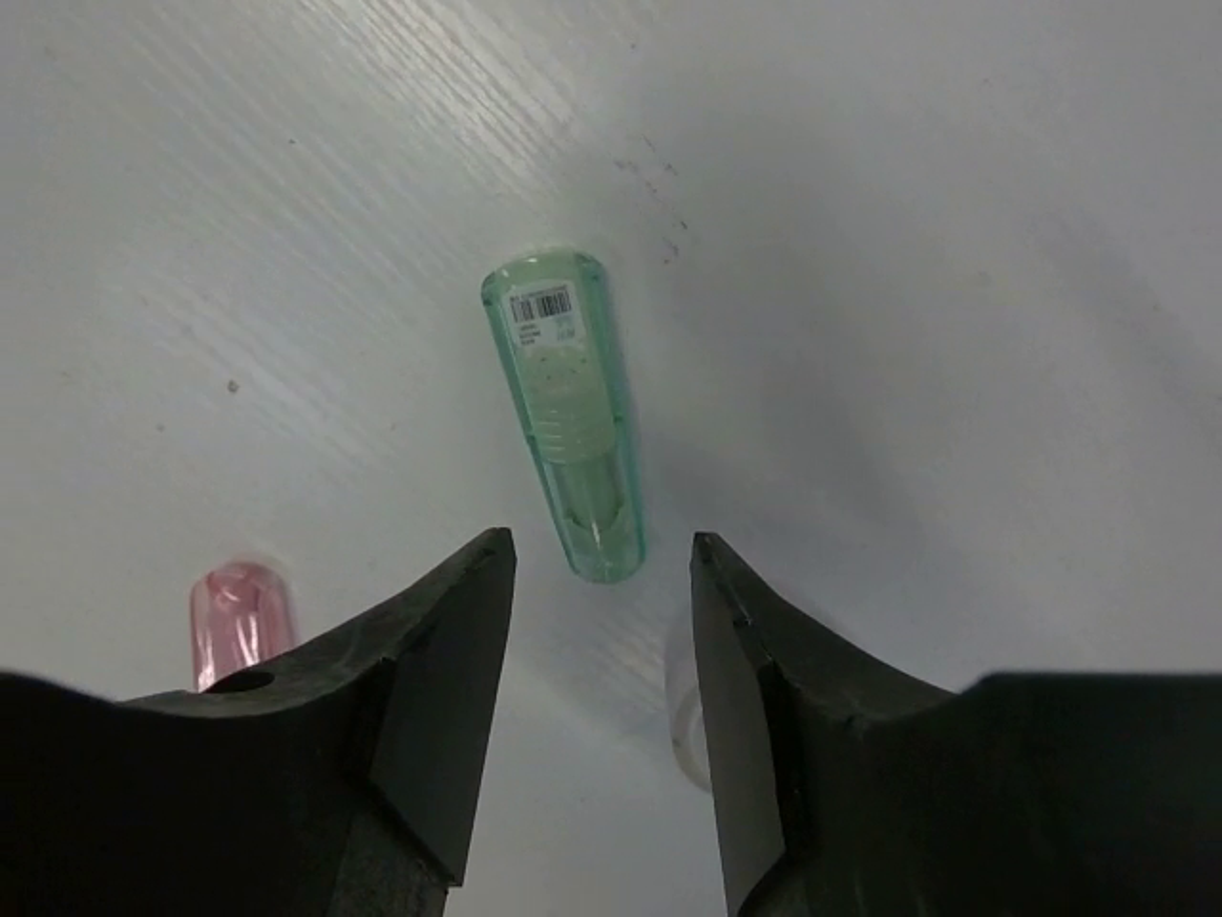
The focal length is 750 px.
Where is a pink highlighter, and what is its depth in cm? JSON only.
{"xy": [245, 610], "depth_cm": 20.1}
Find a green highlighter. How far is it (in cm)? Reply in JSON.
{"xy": [568, 413], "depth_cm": 17.7}
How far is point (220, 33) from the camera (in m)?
0.157
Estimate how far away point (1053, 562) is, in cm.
20.8
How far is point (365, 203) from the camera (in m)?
0.170
